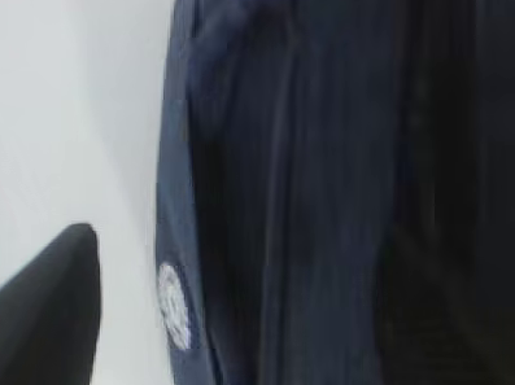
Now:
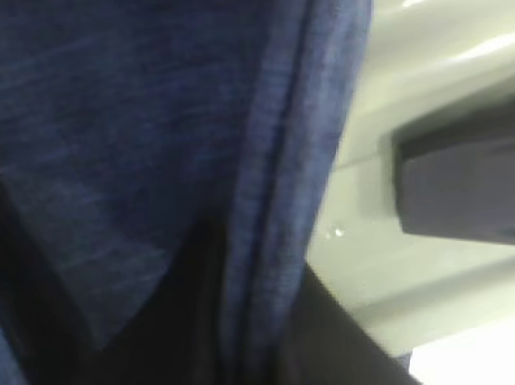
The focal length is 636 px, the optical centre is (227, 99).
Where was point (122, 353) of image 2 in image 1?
on the gripper
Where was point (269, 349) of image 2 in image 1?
on the gripper
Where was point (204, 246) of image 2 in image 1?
on the gripper
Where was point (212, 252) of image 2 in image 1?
on the gripper
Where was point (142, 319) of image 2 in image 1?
on the gripper
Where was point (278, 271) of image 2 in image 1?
on the gripper
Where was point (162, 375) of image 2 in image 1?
on the gripper
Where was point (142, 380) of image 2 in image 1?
on the gripper
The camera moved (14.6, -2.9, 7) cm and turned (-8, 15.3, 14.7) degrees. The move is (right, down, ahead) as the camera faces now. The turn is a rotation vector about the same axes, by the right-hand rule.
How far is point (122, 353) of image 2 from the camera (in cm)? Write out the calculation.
Same point in image 1: it moves with the camera, so can't triangulate
Depth ≈ 7.6 cm
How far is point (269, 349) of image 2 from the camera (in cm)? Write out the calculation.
Same point in image 1: it moves with the camera, so can't triangulate
Depth ≈ 7.8 cm
